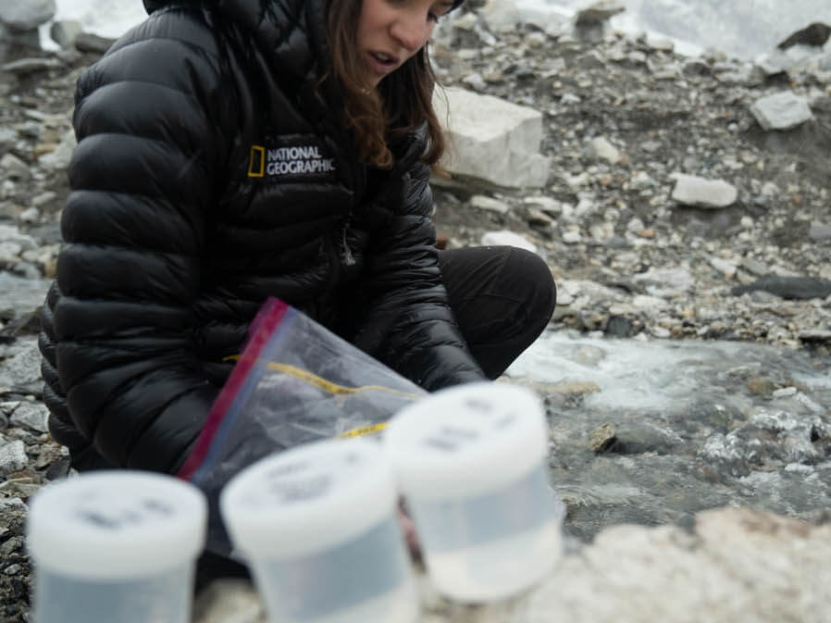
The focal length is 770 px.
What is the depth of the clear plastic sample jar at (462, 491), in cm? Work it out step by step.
Endpoints: (449, 388), (519, 592)
True size ≈ 23.9 cm
Size in pixels = √((519 - 449)² + (592 - 388)²) = 216 px
Depth = focal length · true size / size in pixels = 770 · 23.9 / 216 = 85.2 cm
